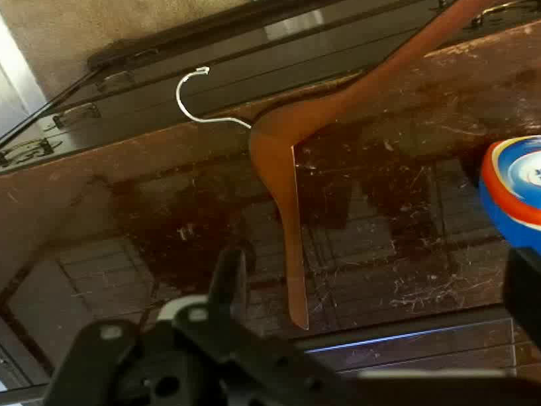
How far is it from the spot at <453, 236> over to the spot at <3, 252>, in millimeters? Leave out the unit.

512

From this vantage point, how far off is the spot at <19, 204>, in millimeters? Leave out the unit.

536

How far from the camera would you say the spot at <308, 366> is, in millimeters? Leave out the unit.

89

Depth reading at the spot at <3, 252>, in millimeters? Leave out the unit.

575

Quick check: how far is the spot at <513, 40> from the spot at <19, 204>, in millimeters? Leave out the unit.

516

